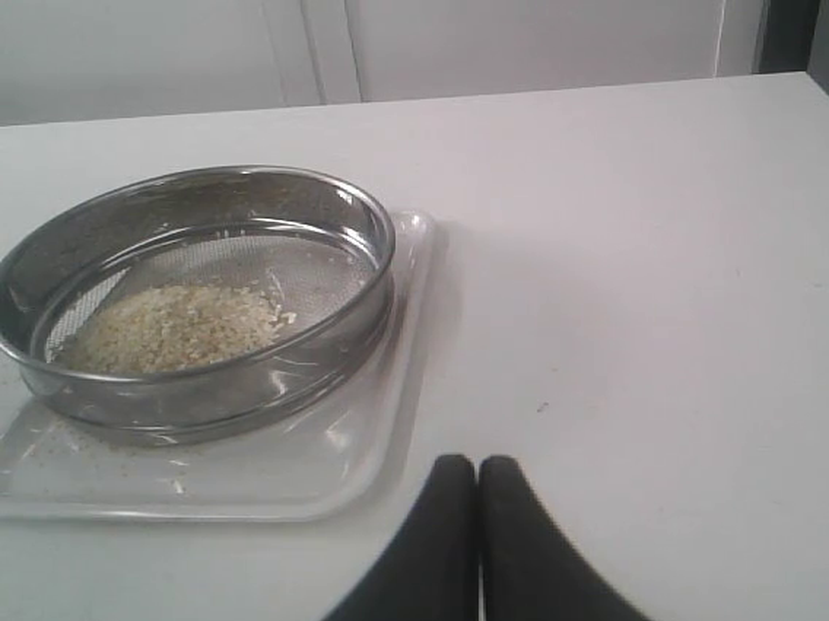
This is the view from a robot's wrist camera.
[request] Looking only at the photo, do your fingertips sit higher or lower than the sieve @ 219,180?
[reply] Lower
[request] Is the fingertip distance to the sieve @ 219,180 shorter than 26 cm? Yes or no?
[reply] No
